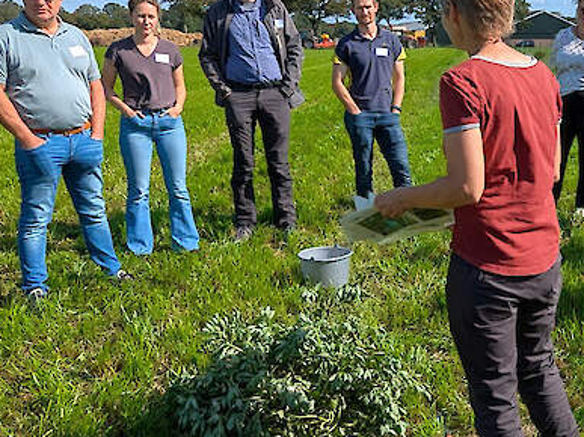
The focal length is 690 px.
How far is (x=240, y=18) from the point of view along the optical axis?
20.0 ft

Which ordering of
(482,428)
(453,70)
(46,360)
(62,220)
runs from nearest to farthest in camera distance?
(453,70), (482,428), (46,360), (62,220)

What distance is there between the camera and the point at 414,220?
8.51 feet

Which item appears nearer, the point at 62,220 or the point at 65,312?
the point at 65,312

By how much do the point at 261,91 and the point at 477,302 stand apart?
426 centimetres

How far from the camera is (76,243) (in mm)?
6523

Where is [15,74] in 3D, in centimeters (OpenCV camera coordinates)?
(-188, -100, 476)

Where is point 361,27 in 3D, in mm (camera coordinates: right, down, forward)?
(688, -1882, 6548)

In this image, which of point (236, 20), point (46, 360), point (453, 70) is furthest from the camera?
point (236, 20)

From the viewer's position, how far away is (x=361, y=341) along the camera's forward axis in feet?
11.1

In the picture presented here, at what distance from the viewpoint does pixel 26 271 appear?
511 centimetres

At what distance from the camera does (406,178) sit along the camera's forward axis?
22.8ft

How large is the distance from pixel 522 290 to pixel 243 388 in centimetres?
136

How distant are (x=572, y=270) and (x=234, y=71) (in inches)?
133

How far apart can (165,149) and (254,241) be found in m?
1.14

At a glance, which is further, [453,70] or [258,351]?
[258,351]

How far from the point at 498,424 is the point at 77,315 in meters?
3.11

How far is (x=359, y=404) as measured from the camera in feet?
10.4

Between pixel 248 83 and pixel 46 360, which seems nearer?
pixel 46 360

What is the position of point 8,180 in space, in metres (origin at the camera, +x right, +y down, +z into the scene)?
(-3.76, -0.55, 9.46)

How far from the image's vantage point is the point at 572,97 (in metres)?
6.38

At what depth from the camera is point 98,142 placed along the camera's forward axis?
516 centimetres

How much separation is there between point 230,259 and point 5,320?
66.9 inches
